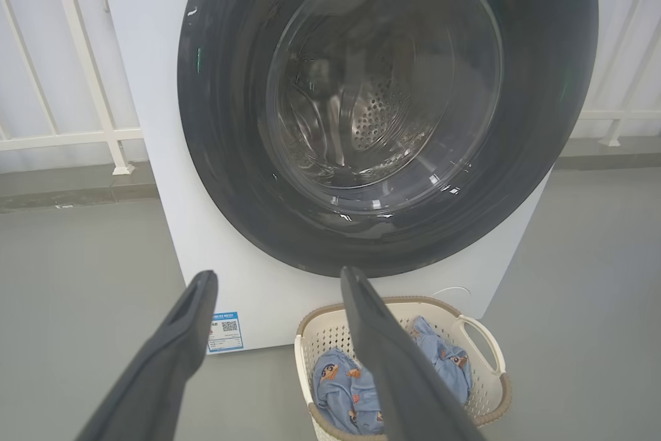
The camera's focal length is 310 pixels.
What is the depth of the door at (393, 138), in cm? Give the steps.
Real size ~ 46.6 cm
Endpoints: (185, 138), (567, 138)
Apparent size = 567 - 185 = 382 px
Depth = focal length * real size / apparent size = 310 * 46.6 / 382 = 37.8 cm
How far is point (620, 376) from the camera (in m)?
0.55
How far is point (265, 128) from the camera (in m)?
0.39
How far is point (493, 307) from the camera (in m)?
0.70
